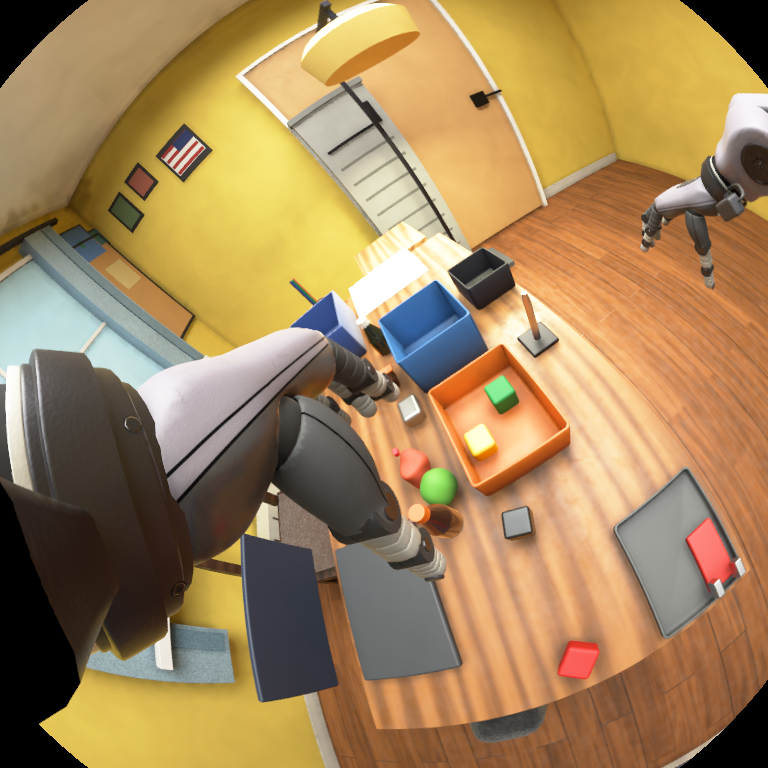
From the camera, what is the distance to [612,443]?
376 millimetres

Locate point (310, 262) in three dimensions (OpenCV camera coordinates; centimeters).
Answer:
(-55.5, -91.8, 203.2)

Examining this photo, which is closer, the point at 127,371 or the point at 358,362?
the point at 358,362

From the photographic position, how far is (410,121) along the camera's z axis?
1.377 metres

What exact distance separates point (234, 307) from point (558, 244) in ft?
8.227

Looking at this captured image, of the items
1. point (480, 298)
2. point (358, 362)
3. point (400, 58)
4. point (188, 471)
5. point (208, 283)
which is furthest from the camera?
point (208, 283)

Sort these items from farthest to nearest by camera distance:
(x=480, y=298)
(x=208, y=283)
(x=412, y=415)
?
1. (x=208, y=283)
2. (x=480, y=298)
3. (x=412, y=415)

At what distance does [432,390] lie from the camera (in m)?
0.564

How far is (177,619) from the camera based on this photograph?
732 mm

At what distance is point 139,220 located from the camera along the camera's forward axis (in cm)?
135.7

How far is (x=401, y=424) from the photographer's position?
66.6cm

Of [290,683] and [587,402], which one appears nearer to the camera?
[290,683]

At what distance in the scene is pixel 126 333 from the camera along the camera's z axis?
1.229 m

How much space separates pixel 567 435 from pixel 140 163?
2.640m

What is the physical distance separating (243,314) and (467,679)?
250.1 centimetres

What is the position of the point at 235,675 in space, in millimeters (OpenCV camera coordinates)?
(-674, 1323, 720)

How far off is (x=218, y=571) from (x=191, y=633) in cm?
41.1

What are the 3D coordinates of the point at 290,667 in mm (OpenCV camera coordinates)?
(-139, 422, 272)

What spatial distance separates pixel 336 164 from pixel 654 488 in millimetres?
1988

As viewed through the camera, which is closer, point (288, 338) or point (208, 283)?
point (288, 338)

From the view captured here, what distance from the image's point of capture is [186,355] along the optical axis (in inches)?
63.29

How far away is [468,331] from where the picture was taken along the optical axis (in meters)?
0.570

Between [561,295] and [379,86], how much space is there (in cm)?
176.1
